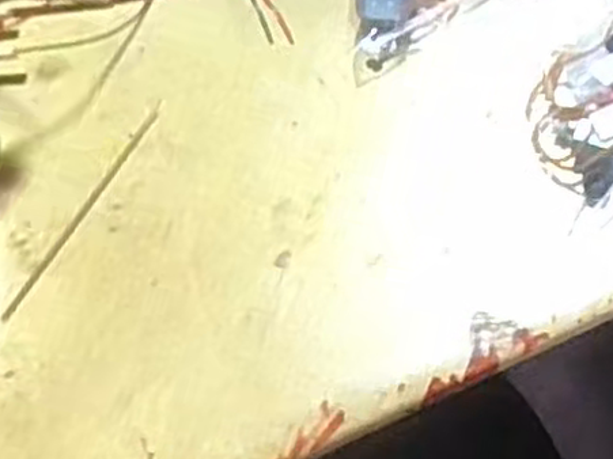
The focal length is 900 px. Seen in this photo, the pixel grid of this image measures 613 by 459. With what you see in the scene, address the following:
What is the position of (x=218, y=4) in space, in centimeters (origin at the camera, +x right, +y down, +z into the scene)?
(-3.6, -9.7, 40.0)

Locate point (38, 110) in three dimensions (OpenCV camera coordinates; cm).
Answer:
(-10.2, -5.0, 40.0)

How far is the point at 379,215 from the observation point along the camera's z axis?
1.127 ft

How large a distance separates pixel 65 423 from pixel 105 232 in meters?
0.068

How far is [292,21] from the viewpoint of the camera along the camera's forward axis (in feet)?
1.259

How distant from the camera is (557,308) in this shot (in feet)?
1.007

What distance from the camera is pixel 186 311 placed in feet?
1.142

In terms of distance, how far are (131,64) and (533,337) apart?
0.667 feet

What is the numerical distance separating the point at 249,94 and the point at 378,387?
13.2 cm

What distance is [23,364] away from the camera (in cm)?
35.9

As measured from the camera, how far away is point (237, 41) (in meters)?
0.389

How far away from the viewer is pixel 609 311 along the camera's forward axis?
30.4cm

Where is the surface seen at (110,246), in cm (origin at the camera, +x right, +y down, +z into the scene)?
(-6.7, 0.4, 36.7)

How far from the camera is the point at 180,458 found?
328 millimetres

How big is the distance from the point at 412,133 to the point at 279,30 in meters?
0.076

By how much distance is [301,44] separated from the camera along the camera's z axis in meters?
0.380

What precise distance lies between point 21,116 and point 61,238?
0.195 ft
